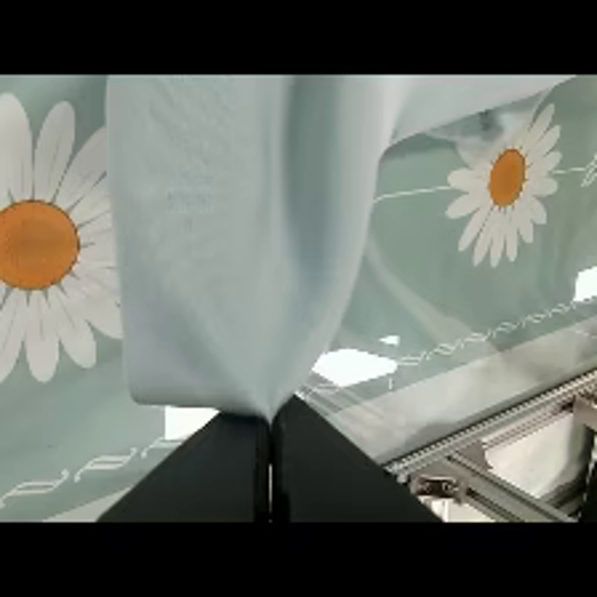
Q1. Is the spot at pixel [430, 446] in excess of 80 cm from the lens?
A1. Nope

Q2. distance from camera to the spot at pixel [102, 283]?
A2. Estimated at 28.7 cm.

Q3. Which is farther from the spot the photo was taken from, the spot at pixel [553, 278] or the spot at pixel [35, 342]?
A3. The spot at pixel [553, 278], it's more distant.

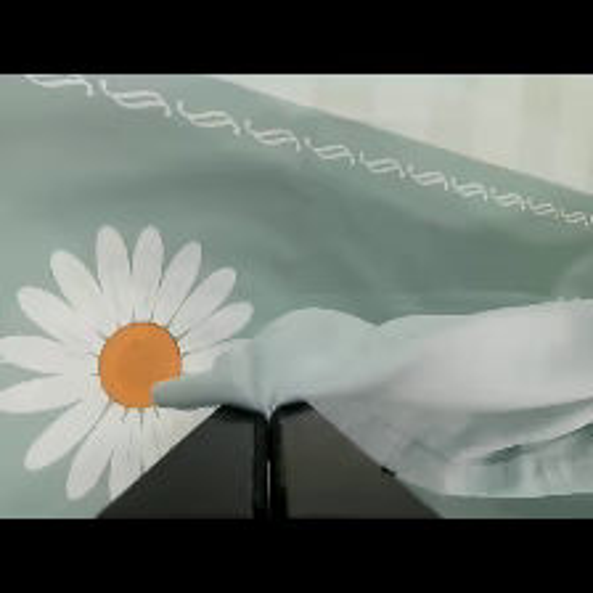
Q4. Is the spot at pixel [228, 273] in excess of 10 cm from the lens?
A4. Yep

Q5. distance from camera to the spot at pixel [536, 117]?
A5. Estimated at 41.0 cm.

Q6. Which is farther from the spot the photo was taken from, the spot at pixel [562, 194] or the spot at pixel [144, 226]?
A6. The spot at pixel [562, 194], it's more distant.

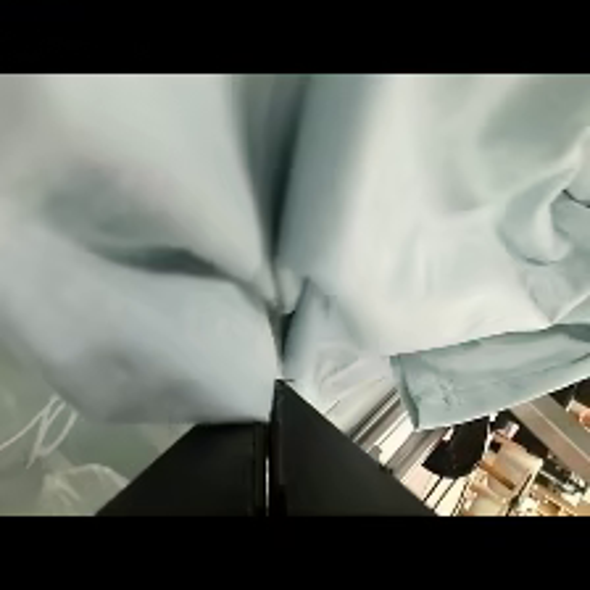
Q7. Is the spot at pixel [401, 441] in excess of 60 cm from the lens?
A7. Nope

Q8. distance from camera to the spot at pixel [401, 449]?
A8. Estimated at 51.7 cm.

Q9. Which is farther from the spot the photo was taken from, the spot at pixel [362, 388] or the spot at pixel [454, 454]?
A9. The spot at pixel [454, 454], it's more distant.

